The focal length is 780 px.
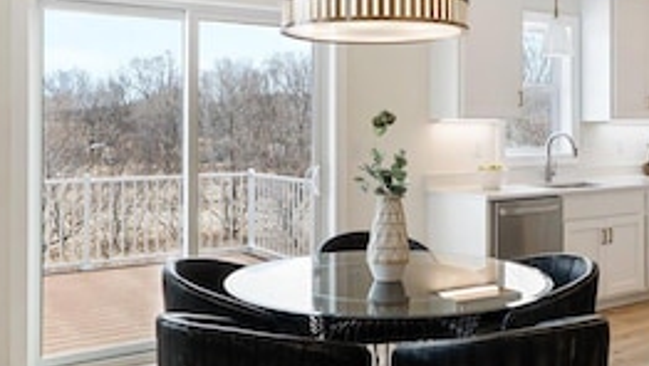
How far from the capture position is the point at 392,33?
2998mm

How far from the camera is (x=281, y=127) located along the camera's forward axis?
4830 millimetres

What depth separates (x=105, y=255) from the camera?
4.48m

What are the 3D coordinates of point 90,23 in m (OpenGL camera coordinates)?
(-1.25, 0.87, -4.30)

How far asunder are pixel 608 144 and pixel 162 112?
12.1 ft

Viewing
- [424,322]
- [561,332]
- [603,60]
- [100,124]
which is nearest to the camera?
[561,332]

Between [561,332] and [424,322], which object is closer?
[561,332]

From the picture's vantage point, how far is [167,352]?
7.59 ft

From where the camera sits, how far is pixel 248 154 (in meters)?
4.75

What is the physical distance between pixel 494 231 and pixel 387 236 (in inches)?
85.5

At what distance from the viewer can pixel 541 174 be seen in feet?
19.2

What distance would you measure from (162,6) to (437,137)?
2023mm

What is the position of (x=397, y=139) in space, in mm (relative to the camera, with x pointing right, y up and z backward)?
(494, 291, -5112)

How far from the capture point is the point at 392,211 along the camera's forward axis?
2.93m

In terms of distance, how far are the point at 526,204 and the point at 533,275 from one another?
217 centimetres

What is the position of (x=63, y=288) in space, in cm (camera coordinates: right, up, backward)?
(-141, -56, -445)

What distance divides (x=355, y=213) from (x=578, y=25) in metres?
2.53

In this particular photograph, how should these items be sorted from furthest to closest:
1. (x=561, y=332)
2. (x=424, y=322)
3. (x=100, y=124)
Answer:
(x=100, y=124) > (x=424, y=322) > (x=561, y=332)

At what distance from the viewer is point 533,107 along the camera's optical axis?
593 cm

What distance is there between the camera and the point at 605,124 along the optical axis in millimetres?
6202

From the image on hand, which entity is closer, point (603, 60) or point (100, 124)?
point (100, 124)

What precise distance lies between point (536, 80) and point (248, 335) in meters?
4.35

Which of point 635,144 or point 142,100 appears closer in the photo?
point 142,100
